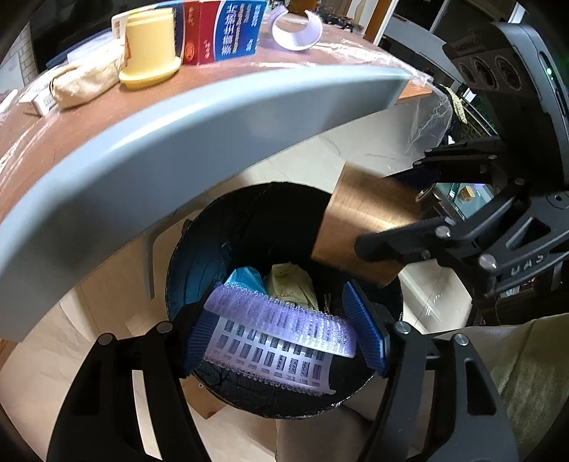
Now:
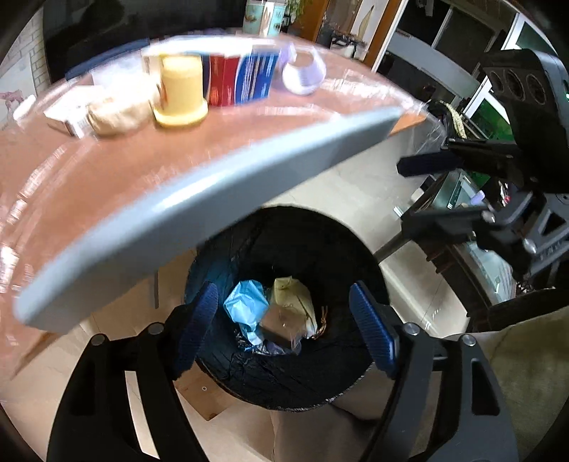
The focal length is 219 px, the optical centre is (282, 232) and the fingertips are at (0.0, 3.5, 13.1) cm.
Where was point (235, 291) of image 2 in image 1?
[230, 279]
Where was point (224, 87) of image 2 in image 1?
[200, 39]
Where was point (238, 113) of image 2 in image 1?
[218, 68]
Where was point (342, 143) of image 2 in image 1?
[343, 92]
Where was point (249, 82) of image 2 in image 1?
[231, 33]
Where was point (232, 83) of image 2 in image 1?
[210, 33]
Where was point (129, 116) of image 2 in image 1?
[91, 81]
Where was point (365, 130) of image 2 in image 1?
[370, 81]
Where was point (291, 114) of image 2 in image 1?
[281, 66]
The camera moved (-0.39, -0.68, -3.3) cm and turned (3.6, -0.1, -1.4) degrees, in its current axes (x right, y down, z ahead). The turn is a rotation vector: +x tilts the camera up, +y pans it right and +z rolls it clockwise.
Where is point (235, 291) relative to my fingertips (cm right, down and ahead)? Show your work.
Same point in image 1: (230, 279)
Lens distortion: small
With the camera's turn undone = (230, 279) rotated by (-3.6, 0.1, 1.4) degrees = (228, 292)
Parallax in x = 228 - 235 = -7 px, too small to triangulate
Depth by eye ≈ 33.7 cm
Right of the camera ≈ -7.5 cm
Down from the camera ≈ 9.4 cm
Offset = (right, down, depth) - fingertips = (-7.5, 9.4, 33.7) - (0.0, 3.5, 13.1) = (-7.5, 5.9, 20.6) cm
Would closing now pinch that exact spot? no
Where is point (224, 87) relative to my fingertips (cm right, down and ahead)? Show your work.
Same point in image 1: (200, 39)
Lens distortion: too large to triangulate
Depth by eye ≈ 11.9 cm
Right of the camera ≈ -3.9 cm
Down from the camera ≈ -9.7 cm
Offset = (right, down, depth) - fingertips = (-3.9, -9.7, 11.9) - (0.0, 3.5, 13.1) = (-3.9, -13.2, -1.2) cm
Would closing now pinch that exact spot? no
